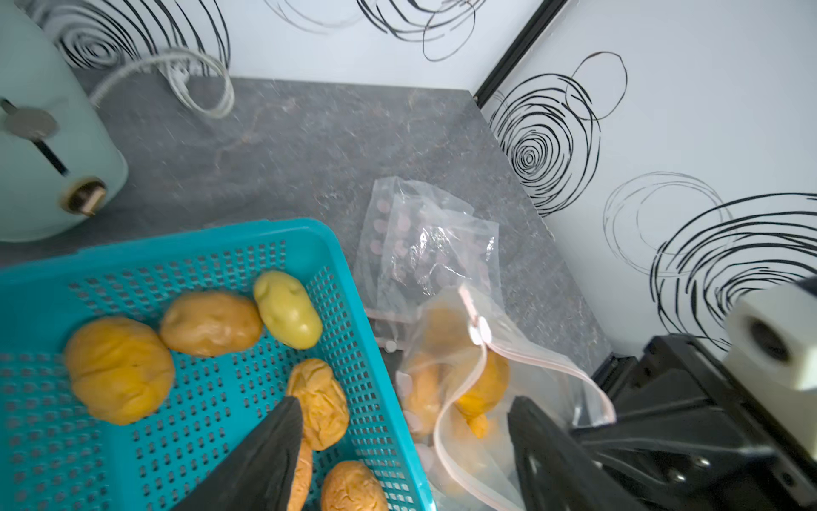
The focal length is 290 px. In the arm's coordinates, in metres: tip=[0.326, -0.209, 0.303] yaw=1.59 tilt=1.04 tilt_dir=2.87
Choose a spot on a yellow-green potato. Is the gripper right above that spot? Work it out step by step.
Yellow-green potato: pixel (290, 318)
Where the gripper would land: (291, 425)
Error right in the picture ~ -0.026 m
Error up in the picture ~ 0.094 m
Picture right, in the arm's axes = (cos(yaw), sin(yaw)) = (cos(1.59), sin(1.59)) = (-0.019, 1.000)
Picture up, in the arm's axes = (-sin(yaw), cos(yaw)) = (-1.000, -0.019)
Move = error right * picture right + error up * picture up = -0.026 * (-0.019, 1.000) + 0.094 * (-1.000, -0.019) = (-0.094, -0.028) m
Target = tip + move = (0.326, -0.209) + (-0.094, -0.028) = (0.232, -0.237) m
Length of the move = sqrt((-0.094)**2 + (-0.028)**2) = 0.098 m
Lined up (within 0.02 m)? 0.098 >= 0.02, so no
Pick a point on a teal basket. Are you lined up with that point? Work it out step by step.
Teal basket: pixel (78, 462)
Where the gripper would land: (291, 425)
Error right in the picture ~ -0.163 m
Error up in the picture ~ -0.025 m
Picture right, in the arm's axes = (cos(yaw), sin(yaw)) = (cos(1.59), sin(1.59)) = (-0.019, 1.000)
Picture up, in the arm's axes = (-sin(yaw), cos(yaw)) = (-1.000, -0.019)
Move = error right * picture right + error up * picture up = -0.163 * (-0.019, 1.000) + (-0.025) * (-1.000, -0.019) = (0.028, -0.163) m
Target = tip + move = (0.326, -0.209) + (0.028, -0.163) = (0.354, -0.372) m
Length of the move = sqrt(0.028**2 + (-0.163)**2) = 0.165 m
Lined up (within 0.02 m)? 0.165 >= 0.02, so no
